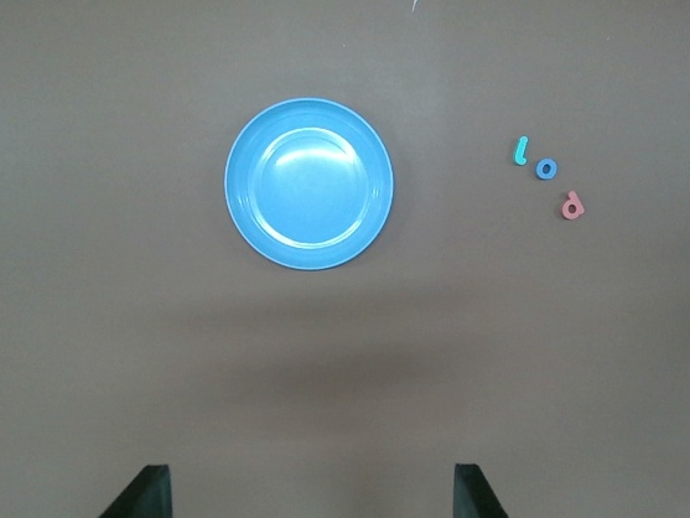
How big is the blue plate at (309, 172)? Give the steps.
True span ≈ 19.9 cm
Edges: (309, 98), (309, 269)
Span in pixels = 269 - 98 = 171 px
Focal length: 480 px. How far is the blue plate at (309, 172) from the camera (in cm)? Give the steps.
Depth = focal length × true span / span in pixels = 480 × 19.9 / 171 = 55.9 cm
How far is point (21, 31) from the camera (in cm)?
54.4
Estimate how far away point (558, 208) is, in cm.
60.3
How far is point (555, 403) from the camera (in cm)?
65.7
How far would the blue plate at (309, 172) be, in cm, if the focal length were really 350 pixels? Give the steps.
Depth = focal length × true span / span in pixels = 350 × 19.9 / 171 = 40.7 cm
